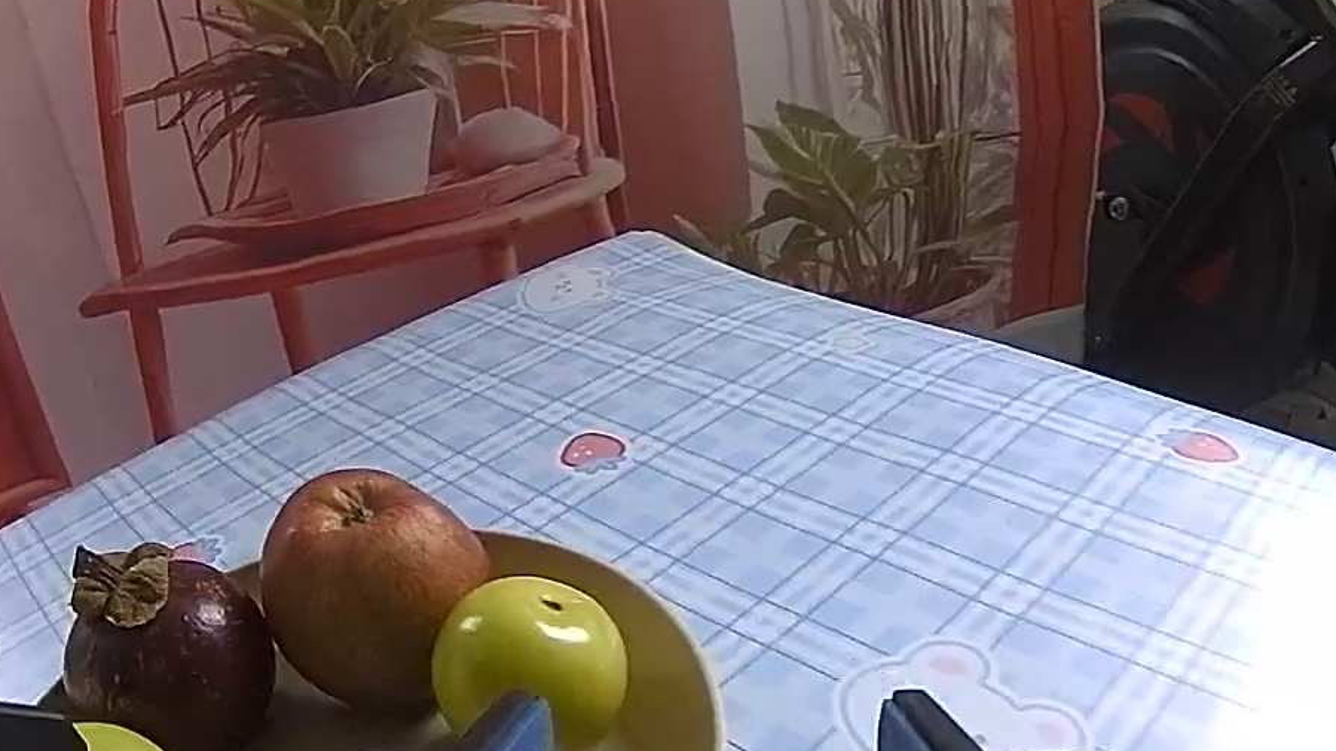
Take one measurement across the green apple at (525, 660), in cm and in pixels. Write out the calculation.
True span ≈ 4.5 cm
Edge pixels: (441, 630), (624, 696)
Apparent span = √((624 - 441)² + (696 - 630)²) = 195 px
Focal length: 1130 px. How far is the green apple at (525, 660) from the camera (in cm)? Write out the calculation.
Distance = focal length × true span / apparent span = 1130 × 4.5 / 195 = 26.1 cm
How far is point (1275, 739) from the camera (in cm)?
24.9
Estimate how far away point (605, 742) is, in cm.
26.8
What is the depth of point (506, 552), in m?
0.315
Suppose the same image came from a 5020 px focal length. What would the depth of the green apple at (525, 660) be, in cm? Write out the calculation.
Distance = focal length × true span / apparent span = 5020 × 4.5 / 195 = 115.8 cm
